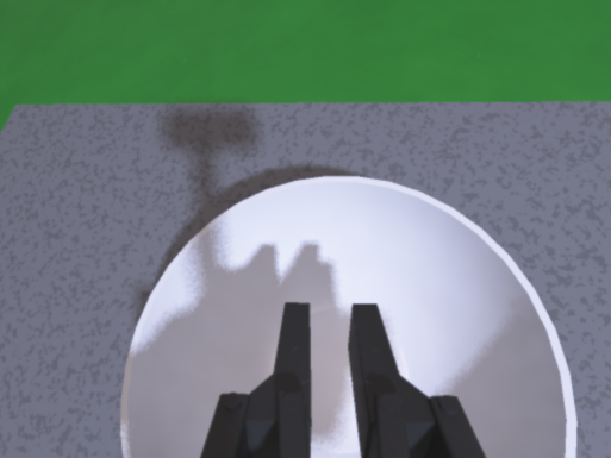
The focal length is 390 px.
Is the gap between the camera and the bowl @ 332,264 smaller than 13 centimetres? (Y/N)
N

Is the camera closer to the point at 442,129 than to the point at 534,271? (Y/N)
N

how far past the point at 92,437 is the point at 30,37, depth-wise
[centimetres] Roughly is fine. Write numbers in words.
Sixteen centimetres

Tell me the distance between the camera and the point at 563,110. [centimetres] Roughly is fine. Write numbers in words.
Twenty-four centimetres

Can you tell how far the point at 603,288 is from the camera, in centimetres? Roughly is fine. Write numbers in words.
Twenty centimetres

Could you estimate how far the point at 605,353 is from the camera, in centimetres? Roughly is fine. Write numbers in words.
Nineteen centimetres

